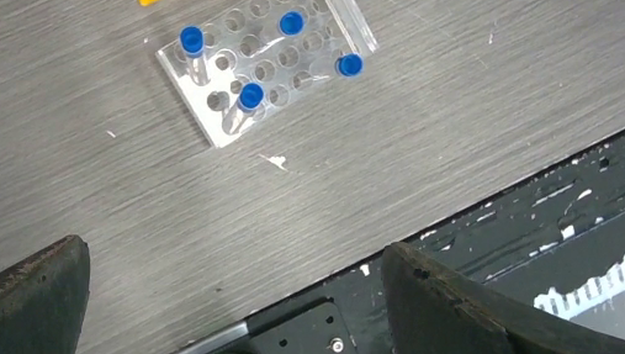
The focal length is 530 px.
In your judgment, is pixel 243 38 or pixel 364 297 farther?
pixel 364 297

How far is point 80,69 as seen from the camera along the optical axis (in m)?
0.35

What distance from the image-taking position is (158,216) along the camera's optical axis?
0.38 meters

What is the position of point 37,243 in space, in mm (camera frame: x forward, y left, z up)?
(356, 196, -47)

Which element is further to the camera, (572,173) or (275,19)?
(572,173)

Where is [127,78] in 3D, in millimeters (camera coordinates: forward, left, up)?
(360, 130, 69)

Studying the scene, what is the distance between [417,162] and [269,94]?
0.14 m

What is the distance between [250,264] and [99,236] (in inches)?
4.49

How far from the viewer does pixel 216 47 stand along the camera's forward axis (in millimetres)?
356

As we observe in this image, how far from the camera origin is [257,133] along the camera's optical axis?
39.0 cm

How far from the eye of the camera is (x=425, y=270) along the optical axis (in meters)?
0.12

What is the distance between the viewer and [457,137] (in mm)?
434

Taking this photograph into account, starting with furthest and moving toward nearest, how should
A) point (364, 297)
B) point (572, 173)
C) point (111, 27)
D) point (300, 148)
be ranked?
point (572, 173) → point (364, 297) → point (300, 148) → point (111, 27)

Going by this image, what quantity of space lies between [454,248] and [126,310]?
0.859 feet

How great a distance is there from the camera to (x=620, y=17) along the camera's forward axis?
459 mm

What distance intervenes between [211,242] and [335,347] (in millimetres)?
130

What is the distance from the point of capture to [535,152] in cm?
45.4

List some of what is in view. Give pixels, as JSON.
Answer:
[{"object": "clear well tray", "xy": [270, 63]}]
